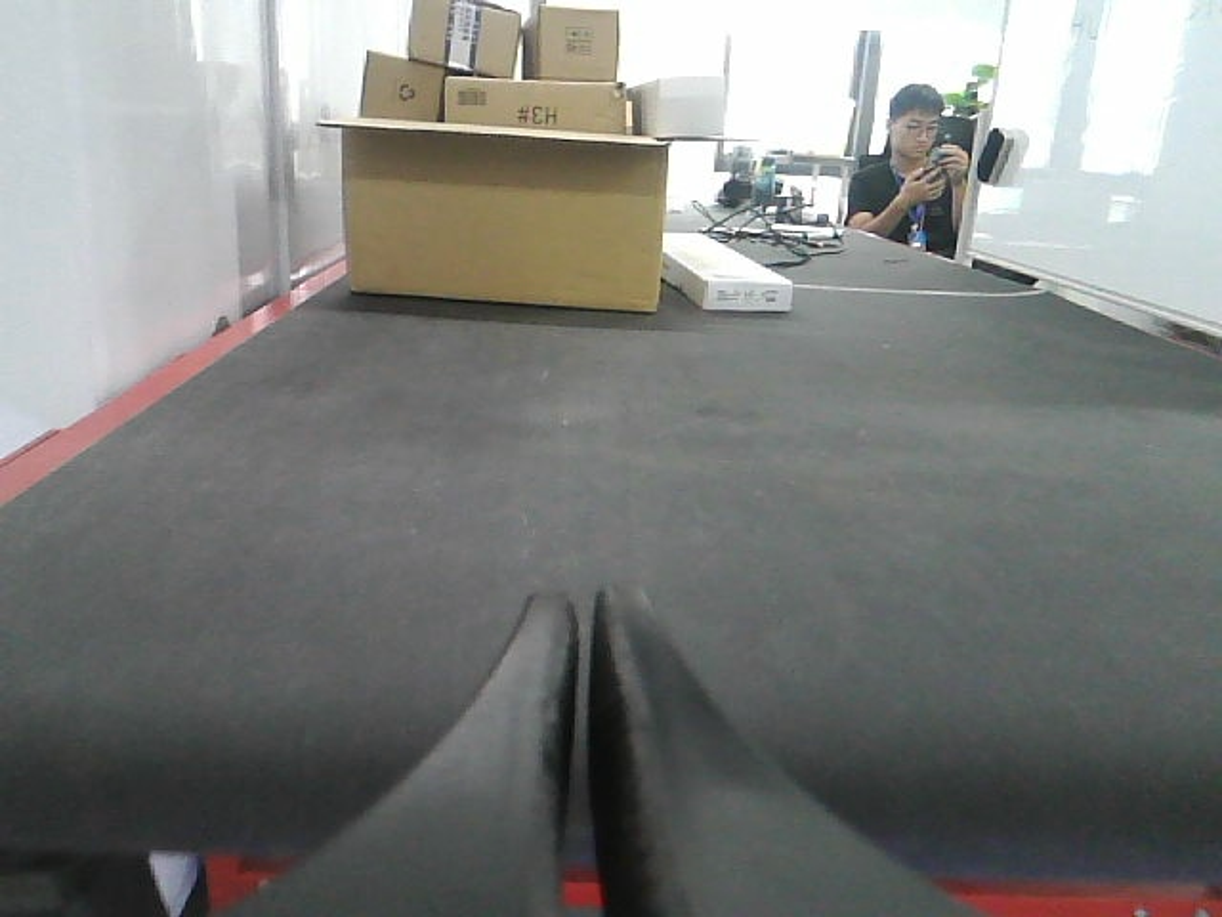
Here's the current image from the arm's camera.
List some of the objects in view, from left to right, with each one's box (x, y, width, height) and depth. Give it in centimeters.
1. large brown cardboard box: [323, 118, 345, 193]; 132.1 cm
2. small cardboard box: [359, 52, 86, 70]; 132.9 cm
3. small cardboard box: [409, 0, 112, 78]; 137.4 cm
4. small cardboard box: [445, 76, 183, 58]; 130.1 cm
5. small cardboard box: [523, 6, 96, 76]; 136.7 cm
6. white box: [630, 76, 96, 63]; 121.4 cm
7. white box: [663, 233, 129, 78]; 144.6 cm

